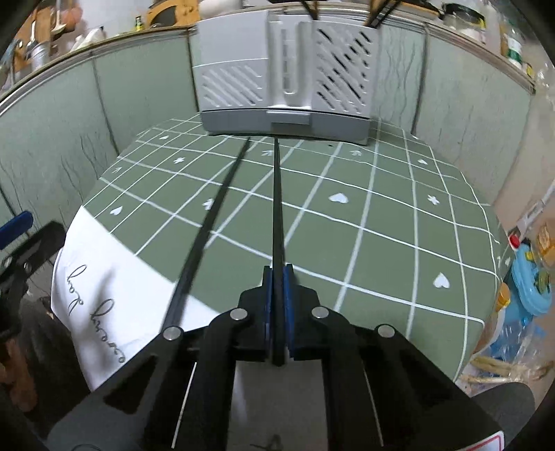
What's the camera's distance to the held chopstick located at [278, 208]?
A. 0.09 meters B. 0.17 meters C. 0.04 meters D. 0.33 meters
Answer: B.
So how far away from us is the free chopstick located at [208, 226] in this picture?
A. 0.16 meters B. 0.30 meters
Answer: A.
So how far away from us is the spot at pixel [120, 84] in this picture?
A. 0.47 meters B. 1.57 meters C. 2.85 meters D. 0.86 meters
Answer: A.
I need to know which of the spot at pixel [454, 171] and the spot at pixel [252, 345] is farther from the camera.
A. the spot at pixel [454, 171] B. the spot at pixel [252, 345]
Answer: A.
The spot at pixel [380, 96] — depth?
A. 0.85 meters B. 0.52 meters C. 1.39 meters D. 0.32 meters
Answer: B.
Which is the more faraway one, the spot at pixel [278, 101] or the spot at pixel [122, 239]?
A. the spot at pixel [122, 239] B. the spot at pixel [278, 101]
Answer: B.
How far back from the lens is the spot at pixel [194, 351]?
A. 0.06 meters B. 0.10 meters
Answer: A.
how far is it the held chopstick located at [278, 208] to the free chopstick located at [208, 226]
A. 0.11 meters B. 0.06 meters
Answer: B.
